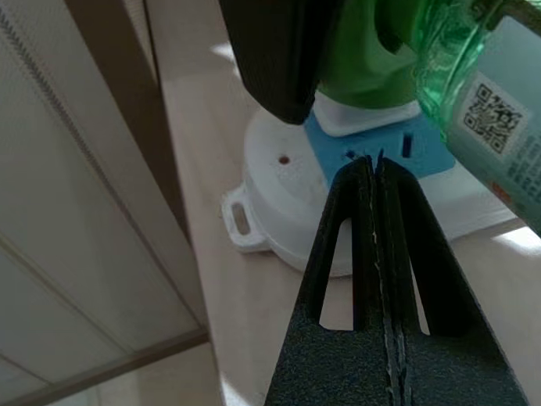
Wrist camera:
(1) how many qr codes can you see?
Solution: just one
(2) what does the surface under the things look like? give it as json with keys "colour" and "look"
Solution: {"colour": "light beige", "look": "smooth, like pale wood"}
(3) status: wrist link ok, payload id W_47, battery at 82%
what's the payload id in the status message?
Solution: the payload id is W_47.
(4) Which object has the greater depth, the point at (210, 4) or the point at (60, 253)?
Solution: The point at (60, 253) is the farther one.
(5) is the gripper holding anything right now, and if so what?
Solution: no, the black fingers look closed together with nothing clearly held between them.
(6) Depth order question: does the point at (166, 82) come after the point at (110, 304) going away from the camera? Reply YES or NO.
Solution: NO
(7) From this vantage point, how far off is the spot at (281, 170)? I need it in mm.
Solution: Roughly 156 millimeters from the viewpoint.
